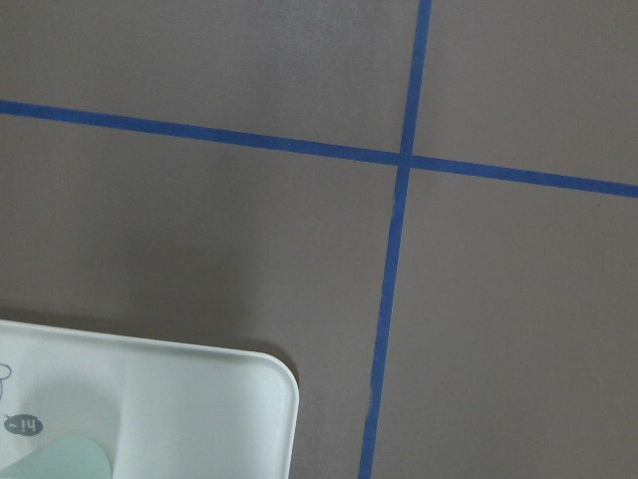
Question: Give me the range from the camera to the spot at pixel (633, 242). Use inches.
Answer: 14.9 inches

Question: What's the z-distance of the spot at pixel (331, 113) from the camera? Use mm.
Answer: 363 millimetres

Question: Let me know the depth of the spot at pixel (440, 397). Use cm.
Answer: 37.1 centimetres

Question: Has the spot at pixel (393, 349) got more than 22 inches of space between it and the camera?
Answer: no

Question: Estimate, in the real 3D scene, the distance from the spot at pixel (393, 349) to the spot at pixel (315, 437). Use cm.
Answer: 9.3 centimetres

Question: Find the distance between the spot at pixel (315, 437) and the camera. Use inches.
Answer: 14.4 inches

